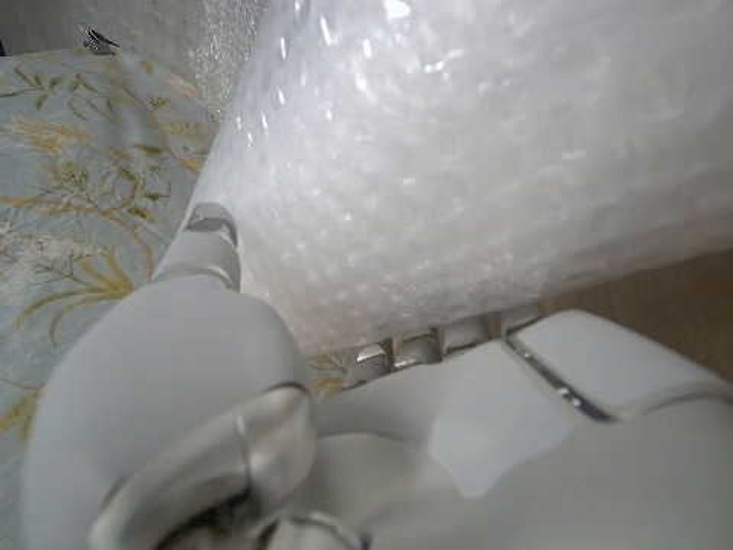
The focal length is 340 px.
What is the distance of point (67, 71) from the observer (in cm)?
65.9

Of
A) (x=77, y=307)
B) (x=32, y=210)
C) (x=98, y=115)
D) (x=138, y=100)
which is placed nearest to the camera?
(x=77, y=307)

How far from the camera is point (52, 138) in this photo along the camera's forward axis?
1.706ft

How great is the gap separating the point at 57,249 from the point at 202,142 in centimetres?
39.3

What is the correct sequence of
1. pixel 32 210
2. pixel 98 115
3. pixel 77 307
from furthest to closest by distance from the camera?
pixel 98 115, pixel 32 210, pixel 77 307

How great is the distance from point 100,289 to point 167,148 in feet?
1.151

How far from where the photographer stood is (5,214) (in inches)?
16.00

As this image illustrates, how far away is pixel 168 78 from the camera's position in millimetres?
828

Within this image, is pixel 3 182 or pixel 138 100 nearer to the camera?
pixel 3 182

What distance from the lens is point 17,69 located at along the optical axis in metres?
0.601

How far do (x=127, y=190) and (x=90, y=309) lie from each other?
220 mm

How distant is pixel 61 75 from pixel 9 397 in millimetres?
617

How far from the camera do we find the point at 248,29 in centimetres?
88.1

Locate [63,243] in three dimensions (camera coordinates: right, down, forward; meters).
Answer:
(-0.379, -0.036, 0.418)

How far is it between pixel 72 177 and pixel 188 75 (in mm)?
641

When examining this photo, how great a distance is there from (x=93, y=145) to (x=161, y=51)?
0.599m

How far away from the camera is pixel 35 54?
0.654 m

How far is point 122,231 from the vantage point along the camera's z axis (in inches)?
18.71

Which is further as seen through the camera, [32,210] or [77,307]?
[32,210]

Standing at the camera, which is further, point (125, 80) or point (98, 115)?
point (125, 80)

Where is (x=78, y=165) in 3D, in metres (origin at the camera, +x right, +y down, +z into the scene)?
(-0.436, -0.151, 0.509)

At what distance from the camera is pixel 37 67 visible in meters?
0.627

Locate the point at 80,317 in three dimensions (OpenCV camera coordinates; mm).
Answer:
(-323, 44, 375)
